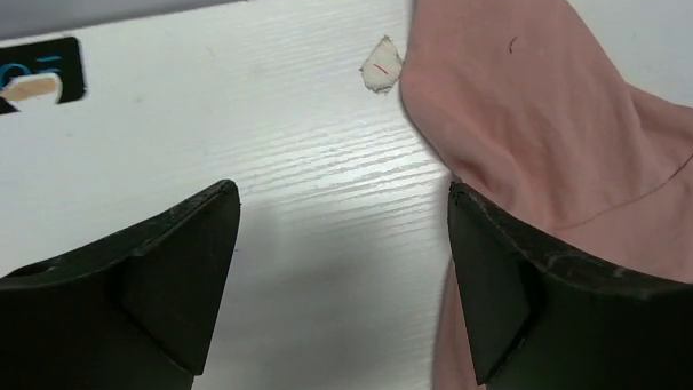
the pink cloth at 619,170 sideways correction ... 14.6 centimeters right
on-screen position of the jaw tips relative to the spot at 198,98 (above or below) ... below
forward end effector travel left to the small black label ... 9.3 centimeters
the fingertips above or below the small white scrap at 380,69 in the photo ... below
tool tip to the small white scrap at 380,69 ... 11.2 centimeters
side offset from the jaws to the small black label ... 16.6 centimeters left
